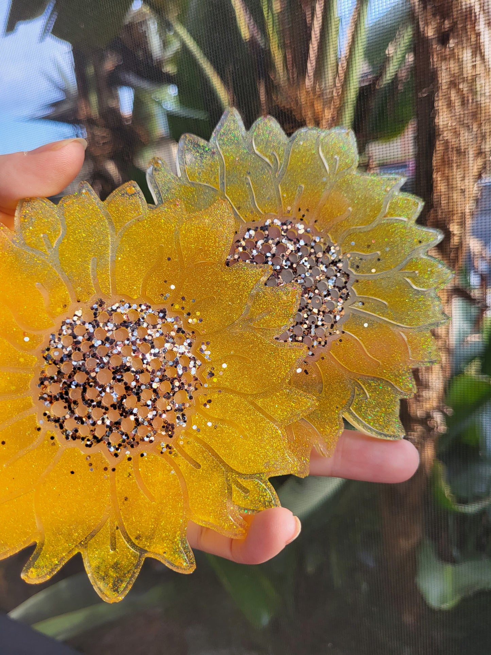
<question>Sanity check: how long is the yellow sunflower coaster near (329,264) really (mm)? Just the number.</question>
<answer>100</answer>
